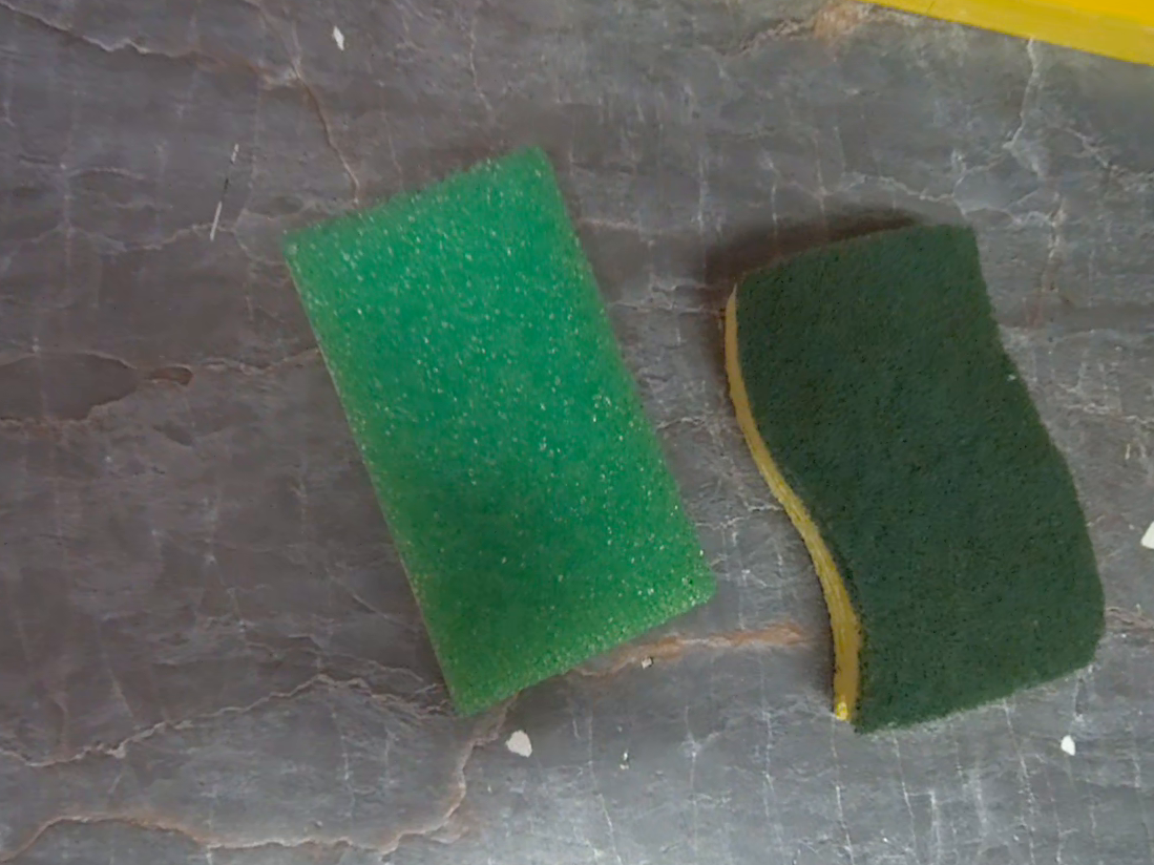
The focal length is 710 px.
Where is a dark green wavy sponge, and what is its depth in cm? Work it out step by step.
Position in the image: (907, 456)
Opposite edges: (837, 244), (989, 700)
Size in the image = sqrt((989 - 837)^2 + (700 - 244)^2) = 481 px
True size: about 11.1 cm
Distance = focal length * true size / size in the image = 710 * 11.1 / 481 = 16.4 cm
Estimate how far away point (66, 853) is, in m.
0.169
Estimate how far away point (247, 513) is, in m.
0.180
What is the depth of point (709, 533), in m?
0.193
